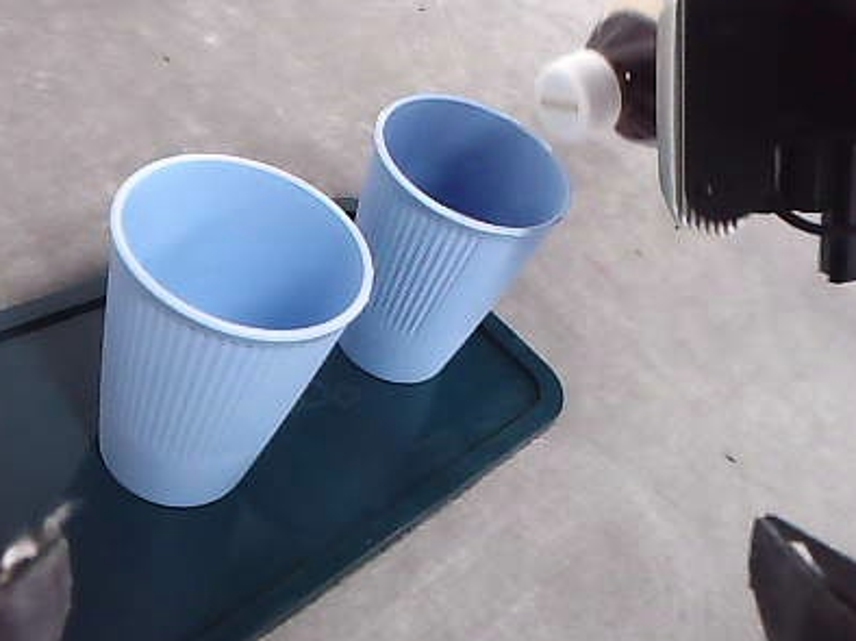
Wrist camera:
Within the frame, could more equal-width items be lined up side by side to the left of the blue cup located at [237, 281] than to its right?
No
If the photo were rotated a quarter turn clockwise, would the blue cup end up nearer the top or bottom?
Top
